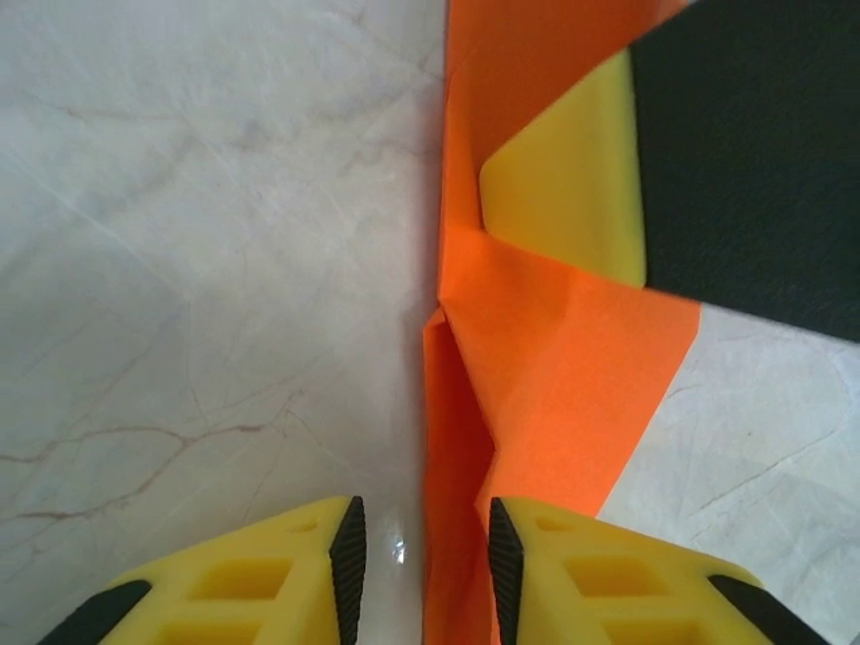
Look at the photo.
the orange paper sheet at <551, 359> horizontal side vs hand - right
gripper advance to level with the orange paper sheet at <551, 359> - 4.0cm
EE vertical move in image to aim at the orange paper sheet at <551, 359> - up
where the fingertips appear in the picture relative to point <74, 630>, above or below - above
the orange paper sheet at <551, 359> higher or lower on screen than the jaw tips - higher
